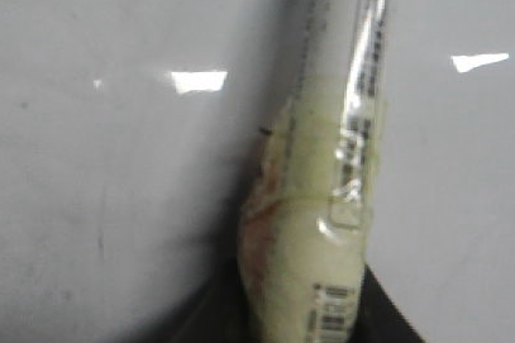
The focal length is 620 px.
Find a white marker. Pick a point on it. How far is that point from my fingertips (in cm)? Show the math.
Where the fingertips would meet: pixel (294, 305), depth ≈ 11.6 cm
White marker: pixel (309, 206), depth ≈ 9.2 cm
Ahead = object depth - fingertip depth = 9.2 - 11.6 = -2.4 cm
Right of the fingertips ≈ 0.2 cm
Down from the fingertips ≈ -2.1 cm
Straight-line distance = √(ahead² + right² + down²) = √((-2.4)² + 0.2² + (-2.1)²) = 3.2 cm
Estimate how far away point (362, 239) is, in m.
0.094
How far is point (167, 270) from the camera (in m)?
0.100
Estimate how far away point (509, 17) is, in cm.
11.3
